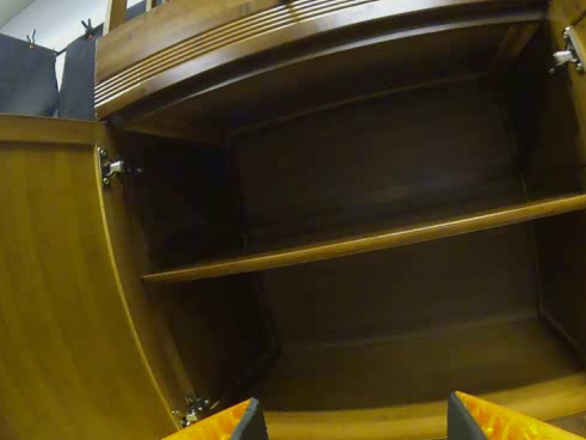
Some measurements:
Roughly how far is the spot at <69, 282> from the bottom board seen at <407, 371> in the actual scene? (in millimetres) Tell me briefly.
Just about 552 mm.
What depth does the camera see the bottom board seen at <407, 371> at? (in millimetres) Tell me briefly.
Estimated at 600 mm.
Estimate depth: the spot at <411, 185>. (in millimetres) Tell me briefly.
That's 708 mm.
